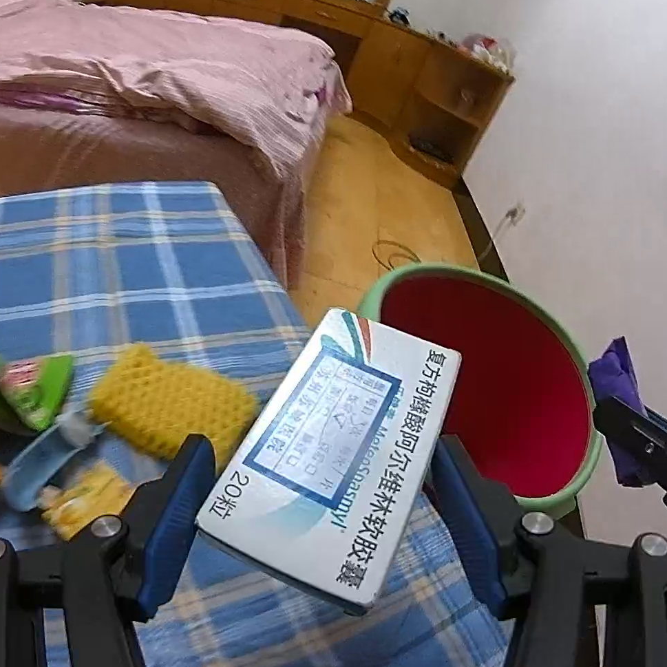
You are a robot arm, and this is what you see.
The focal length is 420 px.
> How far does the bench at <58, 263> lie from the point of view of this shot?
265 mm.
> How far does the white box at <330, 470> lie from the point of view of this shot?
104 mm.
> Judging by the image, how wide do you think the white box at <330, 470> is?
It measures about 47 mm.
